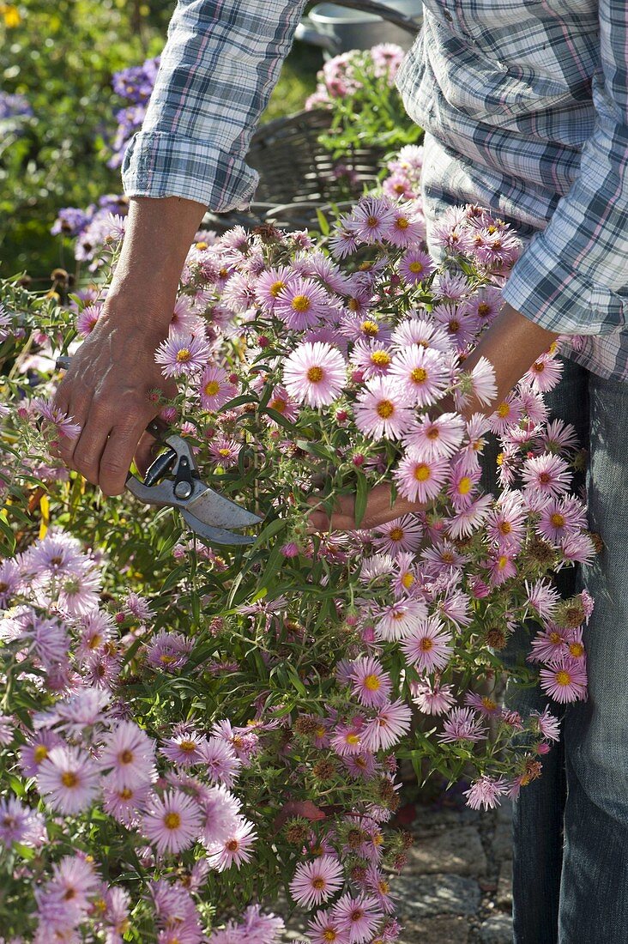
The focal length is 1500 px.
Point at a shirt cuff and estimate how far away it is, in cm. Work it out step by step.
Location: (186, 172)
Endpoints: (123, 157), (256, 187)
Apparent size = √((256 - 123)² + (187 - 157)²) = 136 px
True size ≈ 10.6 cm
Depth = focal length × true size / apparent size = 1500 × 10.6 / 136 = 116.9 cm
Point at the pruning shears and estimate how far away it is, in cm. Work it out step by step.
Location: (185, 487)
Endpoints: (57, 359), (251, 541)
Apparent size = √((251 - 57)² + (541 - 359)²) = 266 px
True size ≈ 19.3 cm
Depth = focal length × true size / apparent size = 1500 × 19.3 / 266 = 108.8 cm
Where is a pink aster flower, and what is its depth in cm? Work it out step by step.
Location: (68, 780)
Endpoints: (62, 747), (75, 813)
Apparent size = √((75 - 62)² + (813 - 747)²) = 67 px
True size ≈ 4.2 cm
Depth = focal length × true size / apparent size = 1500 × 4.2 / 67 = 94.0 cm
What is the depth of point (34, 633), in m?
0.982
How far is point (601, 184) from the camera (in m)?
1.041
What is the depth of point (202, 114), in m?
1.186
